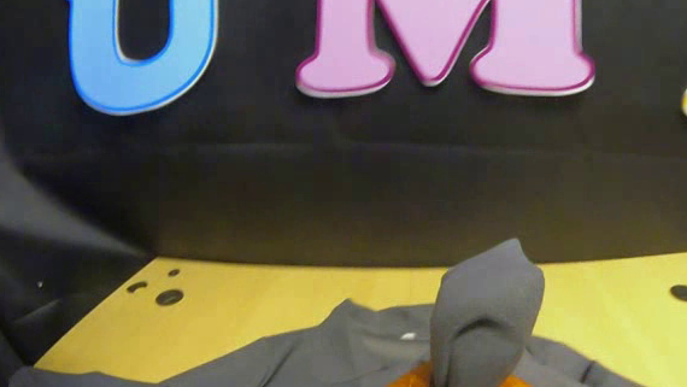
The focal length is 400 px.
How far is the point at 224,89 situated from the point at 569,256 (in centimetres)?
60.1

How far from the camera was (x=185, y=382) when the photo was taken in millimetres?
405

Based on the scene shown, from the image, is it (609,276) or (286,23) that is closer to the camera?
(286,23)

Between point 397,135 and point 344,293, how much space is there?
280 millimetres

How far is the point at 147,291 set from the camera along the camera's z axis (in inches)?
24.90

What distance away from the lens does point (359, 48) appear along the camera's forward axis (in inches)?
16.75

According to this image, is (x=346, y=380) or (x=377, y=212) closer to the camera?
(x=346, y=380)

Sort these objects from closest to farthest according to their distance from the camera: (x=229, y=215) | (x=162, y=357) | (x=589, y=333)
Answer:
(x=589, y=333)
(x=162, y=357)
(x=229, y=215)

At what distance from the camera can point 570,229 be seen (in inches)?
20.44

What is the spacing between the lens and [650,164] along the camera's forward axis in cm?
42.8

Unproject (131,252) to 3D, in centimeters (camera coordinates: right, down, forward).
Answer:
(-44.0, 12.6, 69.4)

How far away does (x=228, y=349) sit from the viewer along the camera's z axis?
0.479 metres

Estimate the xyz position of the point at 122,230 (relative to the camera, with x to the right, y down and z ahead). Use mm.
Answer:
(-443, 76, 666)

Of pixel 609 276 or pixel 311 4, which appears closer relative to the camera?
pixel 311 4

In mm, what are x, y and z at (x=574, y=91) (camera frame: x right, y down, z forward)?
(274, -148, 397)

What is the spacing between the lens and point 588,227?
51.1 cm

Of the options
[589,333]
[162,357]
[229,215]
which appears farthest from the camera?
[229,215]

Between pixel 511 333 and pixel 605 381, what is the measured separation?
0.327 metres

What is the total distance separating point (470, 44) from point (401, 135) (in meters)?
0.155

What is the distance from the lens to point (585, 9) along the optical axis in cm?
34.2

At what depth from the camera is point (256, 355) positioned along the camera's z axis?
0.455m

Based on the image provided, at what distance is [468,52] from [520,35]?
0.217 ft

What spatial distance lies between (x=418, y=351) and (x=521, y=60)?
415 millimetres
